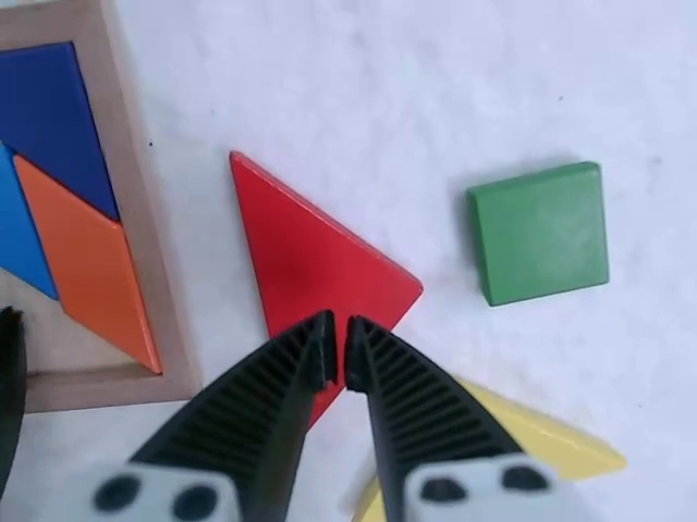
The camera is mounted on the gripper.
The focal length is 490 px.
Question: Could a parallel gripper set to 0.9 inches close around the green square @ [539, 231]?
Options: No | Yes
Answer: No

